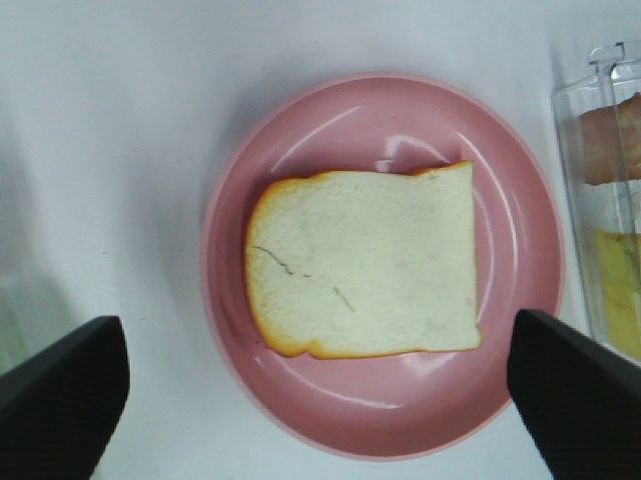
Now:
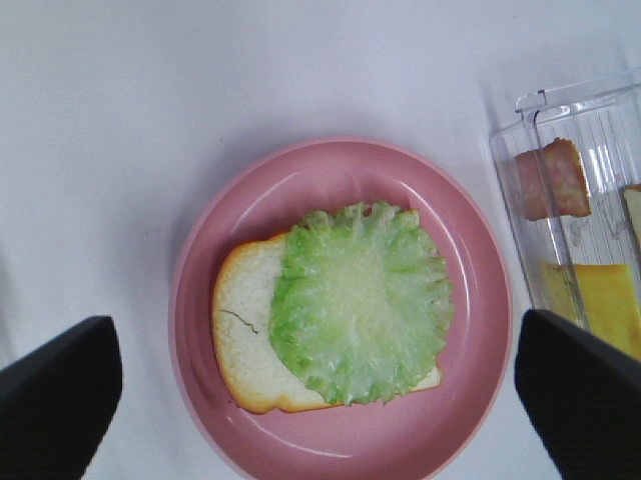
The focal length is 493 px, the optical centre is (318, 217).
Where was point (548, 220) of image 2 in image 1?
[613, 185]
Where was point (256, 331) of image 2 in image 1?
[291, 272]
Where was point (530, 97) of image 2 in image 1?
[606, 49]
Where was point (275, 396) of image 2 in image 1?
[306, 340]
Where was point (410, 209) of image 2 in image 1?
[461, 160]
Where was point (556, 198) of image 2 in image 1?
[626, 161]
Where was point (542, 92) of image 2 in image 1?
[620, 45]
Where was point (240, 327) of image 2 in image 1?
[274, 266]
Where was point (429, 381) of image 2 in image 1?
[467, 341]
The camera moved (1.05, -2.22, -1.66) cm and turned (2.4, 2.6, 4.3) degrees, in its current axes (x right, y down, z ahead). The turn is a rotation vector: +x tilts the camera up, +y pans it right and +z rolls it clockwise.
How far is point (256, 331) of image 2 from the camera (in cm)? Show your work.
Match in image 1: (291, 272)
Lens distortion: small
Without the rotation = (291, 272) rotated by (-2.4, -2.6, -4.3) degrees = (273, 296)
Parallax in y = 296 - 331 = -35 px
Pixels from centre = 296 - 217 = 79 px
Depth = (focal length · move down - pixels from centre · move ahead) / parallax = (493 · (-2.22) - 79 · (-1.66)) / (-35) = (-1094.46 - (-131.14)) / (-35) = -963.32 / (-35) = 27.5 cm
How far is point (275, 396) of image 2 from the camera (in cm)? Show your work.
Match in image 1: (306, 340)
Lens distortion: small
Without the rotation = (306, 340) rotated by (-2.4, -2.6, -4.3) degrees = (293, 364)
Parallax in y = 364 - 396 = -32 px
Pixels from centre = 364 - 217 = 147 px
Depth = (focal length · move down - pixels from centre · move ahead) / parallax = (493 · (-2.22) - 147 · (-1.66)) / (-32) = (-1094.46 - (-244.02)) / (-32) = -850.44 / (-32) = 26.6 cm
